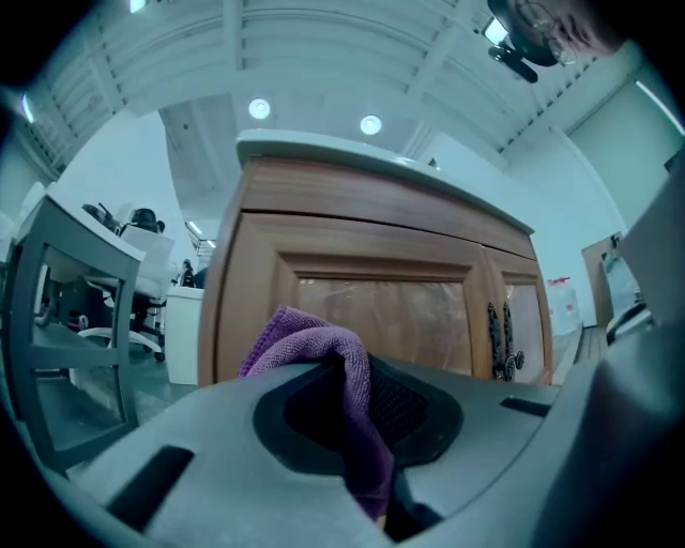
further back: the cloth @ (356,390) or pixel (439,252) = pixel (439,252)
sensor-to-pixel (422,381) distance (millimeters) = 63
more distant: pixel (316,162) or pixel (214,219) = pixel (214,219)
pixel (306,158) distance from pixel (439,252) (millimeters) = 165
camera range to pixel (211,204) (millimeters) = 5648
